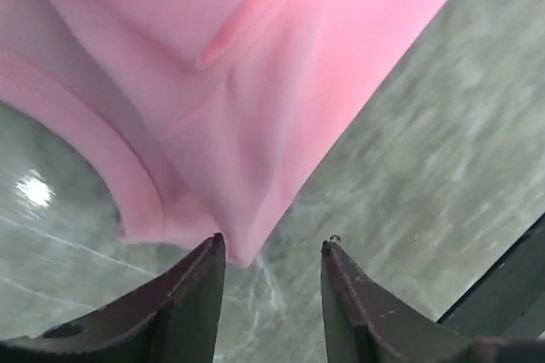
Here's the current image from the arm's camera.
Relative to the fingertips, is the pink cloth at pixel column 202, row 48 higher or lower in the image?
higher
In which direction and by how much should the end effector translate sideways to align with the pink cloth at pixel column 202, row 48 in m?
left 0.022
